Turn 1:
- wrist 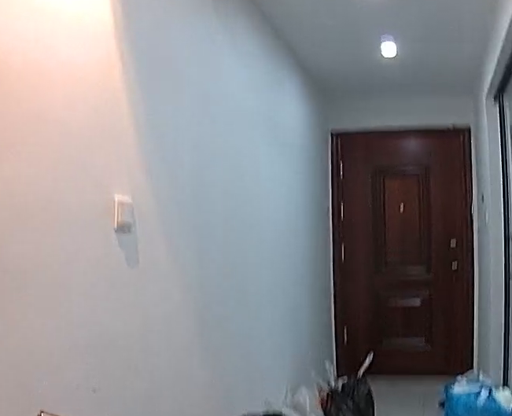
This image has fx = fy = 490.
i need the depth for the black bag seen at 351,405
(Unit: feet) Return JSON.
{"value_ft": 8.7}
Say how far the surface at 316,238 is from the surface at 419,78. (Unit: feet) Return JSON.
{"value_ft": 4.8}
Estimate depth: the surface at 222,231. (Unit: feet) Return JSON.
{"value_ft": 6.8}
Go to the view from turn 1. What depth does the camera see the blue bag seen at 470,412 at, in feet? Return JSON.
{"value_ft": 7.2}
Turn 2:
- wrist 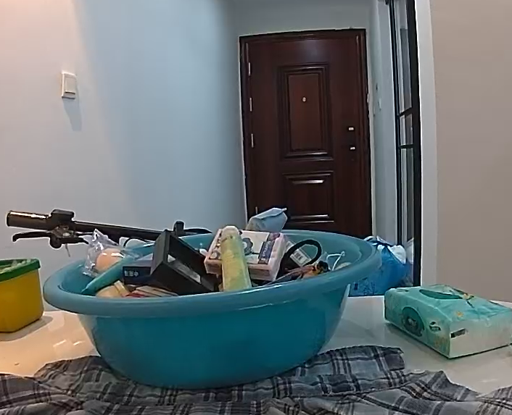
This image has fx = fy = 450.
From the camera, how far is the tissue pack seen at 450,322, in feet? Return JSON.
{"value_ft": 1.2}
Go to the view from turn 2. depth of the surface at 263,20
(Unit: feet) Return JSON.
{"value_ft": 13.3}
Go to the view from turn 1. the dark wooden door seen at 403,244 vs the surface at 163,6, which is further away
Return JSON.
{"value": "dark wooden door seen at 403,244"}
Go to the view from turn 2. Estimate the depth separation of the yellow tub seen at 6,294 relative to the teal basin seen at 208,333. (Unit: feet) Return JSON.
{"value_ft": 0.8}
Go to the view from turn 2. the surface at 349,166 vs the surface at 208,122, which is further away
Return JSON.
{"value": "surface at 349,166"}
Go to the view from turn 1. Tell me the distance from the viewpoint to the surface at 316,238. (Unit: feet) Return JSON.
{"value_ft": 11.8}
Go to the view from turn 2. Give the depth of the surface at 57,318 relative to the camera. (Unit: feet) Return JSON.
{"value_ft": 2.0}
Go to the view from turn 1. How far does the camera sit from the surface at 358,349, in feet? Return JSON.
{"value_ft": 12.8}
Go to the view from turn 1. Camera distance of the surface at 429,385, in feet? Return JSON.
{"value_ft": 11.5}
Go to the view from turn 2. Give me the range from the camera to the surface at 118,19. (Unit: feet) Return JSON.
{"value_ft": 5.9}
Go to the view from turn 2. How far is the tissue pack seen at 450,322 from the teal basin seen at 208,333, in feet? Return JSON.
{"value_ft": 0.7}
